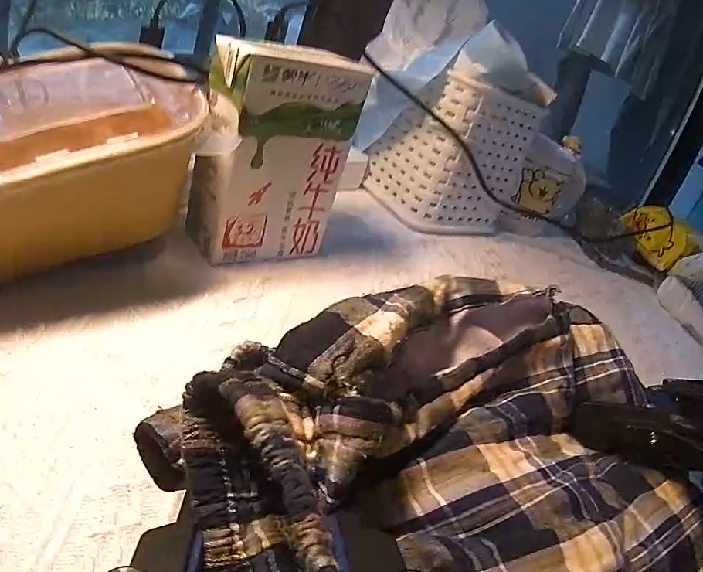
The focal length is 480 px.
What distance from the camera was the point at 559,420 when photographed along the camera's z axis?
0.17m

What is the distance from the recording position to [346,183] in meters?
0.34

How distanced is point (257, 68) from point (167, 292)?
0.339 feet

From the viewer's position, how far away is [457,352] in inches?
5.73

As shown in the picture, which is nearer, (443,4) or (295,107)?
(295,107)

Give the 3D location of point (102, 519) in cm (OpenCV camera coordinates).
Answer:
(-6.9, 6.4, 10.8)

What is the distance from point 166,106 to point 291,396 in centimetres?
13.8

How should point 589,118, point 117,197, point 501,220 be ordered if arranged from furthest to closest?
point 589,118 > point 501,220 > point 117,197

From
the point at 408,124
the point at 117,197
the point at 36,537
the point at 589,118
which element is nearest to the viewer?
the point at 36,537

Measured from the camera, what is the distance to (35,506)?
0.331ft

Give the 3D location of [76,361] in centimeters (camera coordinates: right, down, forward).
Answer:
(-9.7, 2.4, 14.8)

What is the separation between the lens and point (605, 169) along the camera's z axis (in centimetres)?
164.3

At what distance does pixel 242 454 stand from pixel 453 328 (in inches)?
3.30

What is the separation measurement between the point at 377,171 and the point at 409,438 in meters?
0.26

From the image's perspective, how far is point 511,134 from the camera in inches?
12.28

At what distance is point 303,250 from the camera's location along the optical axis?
0.825ft

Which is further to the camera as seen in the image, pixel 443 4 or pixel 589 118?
pixel 589 118

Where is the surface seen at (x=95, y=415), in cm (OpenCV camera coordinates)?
(-8.3, 4.0, 13.4)

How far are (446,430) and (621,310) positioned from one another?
12.25 inches

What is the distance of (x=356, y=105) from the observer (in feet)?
0.71

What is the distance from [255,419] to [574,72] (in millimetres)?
2057

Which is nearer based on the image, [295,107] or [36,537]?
[36,537]

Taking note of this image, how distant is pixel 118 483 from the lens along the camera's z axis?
11.8cm
